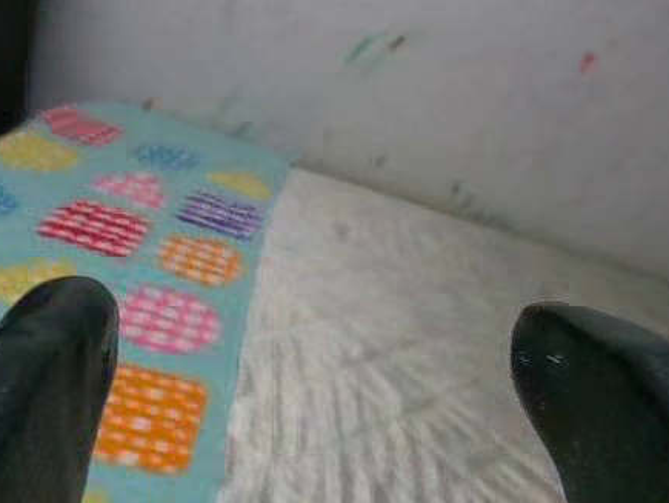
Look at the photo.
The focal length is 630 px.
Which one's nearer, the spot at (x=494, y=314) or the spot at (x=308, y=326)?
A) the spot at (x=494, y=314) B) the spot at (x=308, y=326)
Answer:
B) the spot at (x=308, y=326)
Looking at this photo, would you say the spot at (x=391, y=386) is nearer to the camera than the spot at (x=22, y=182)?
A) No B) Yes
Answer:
B) Yes
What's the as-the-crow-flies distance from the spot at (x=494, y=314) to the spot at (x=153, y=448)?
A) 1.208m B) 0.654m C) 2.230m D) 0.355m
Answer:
B) 0.654m
